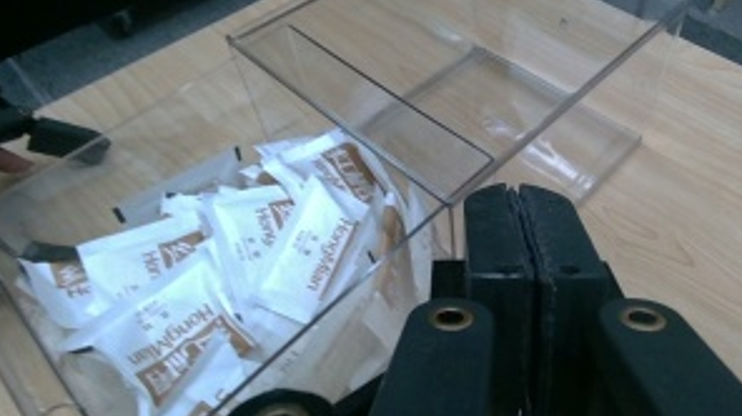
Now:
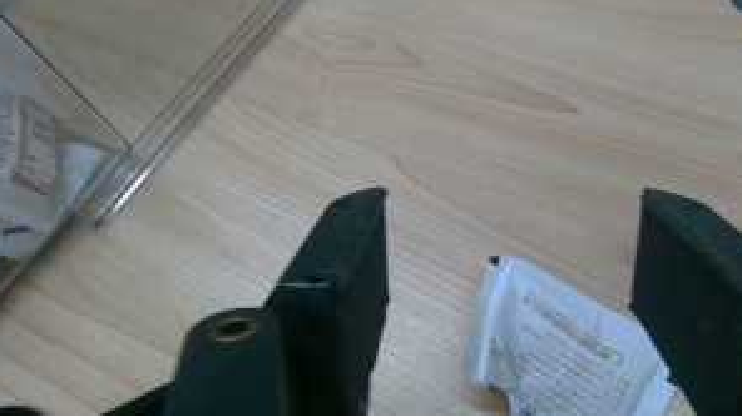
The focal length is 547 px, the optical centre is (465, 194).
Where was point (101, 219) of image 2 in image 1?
hidden
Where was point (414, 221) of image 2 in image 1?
hidden
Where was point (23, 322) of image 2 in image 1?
hidden
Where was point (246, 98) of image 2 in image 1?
hidden
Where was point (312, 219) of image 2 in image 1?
hidden
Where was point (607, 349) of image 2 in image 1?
out of view
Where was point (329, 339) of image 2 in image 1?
on the gripper
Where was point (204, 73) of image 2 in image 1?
hidden
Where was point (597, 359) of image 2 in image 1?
out of view
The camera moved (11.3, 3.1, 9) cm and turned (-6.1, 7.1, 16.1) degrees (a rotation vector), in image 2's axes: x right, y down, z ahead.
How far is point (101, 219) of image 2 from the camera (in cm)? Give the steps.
Match in image 1: hidden, so can't triangulate
Depth ≈ 20.5 cm
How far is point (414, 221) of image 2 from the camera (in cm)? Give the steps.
Match in image 1: hidden, so can't triangulate
Depth ≈ 19.8 cm
